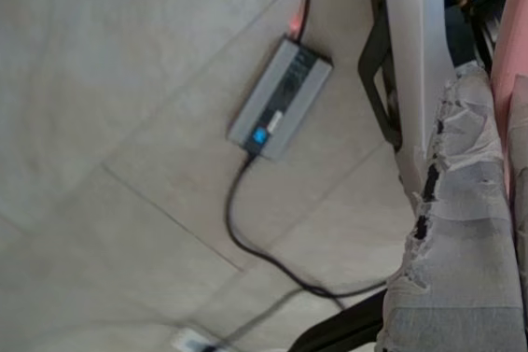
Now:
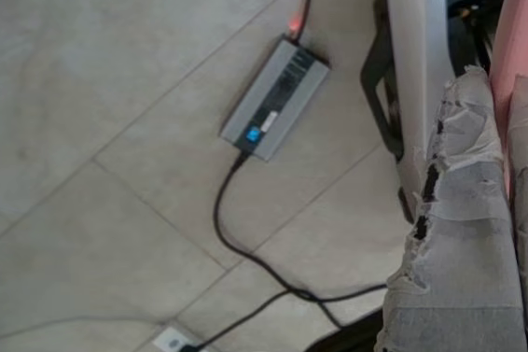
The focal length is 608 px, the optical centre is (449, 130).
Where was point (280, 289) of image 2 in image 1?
[294, 287]
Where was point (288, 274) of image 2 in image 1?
[302, 271]
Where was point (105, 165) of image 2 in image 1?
[115, 172]
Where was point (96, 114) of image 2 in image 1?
[103, 122]
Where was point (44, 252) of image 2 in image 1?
[59, 260]
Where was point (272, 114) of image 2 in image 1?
[278, 115]
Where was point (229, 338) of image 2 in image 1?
[247, 337]
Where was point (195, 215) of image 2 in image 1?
[206, 217]
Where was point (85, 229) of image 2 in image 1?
[98, 235]
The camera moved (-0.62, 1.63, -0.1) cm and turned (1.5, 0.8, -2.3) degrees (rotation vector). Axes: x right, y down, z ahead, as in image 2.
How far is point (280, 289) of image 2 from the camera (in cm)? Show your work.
Match in image 1: (294, 287)
Lens distortion: small
Corrected for the turn = (294, 287) rotated by (-1.5, -0.8, 2.3) degrees = (277, 298)
Disparity in y = 298 − 289 = 9 px, too small to triangulate
Depth ≈ 123.7 cm
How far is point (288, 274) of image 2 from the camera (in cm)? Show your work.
Match in image 1: (302, 271)
Lens distortion: small
Corrected for the turn = (302, 271) rotated by (-1.5, -0.8, 2.3) degrees = (286, 282)
Disparity in y = 282 − 274 = 8 px, too small to triangulate
Depth ≈ 123.0 cm
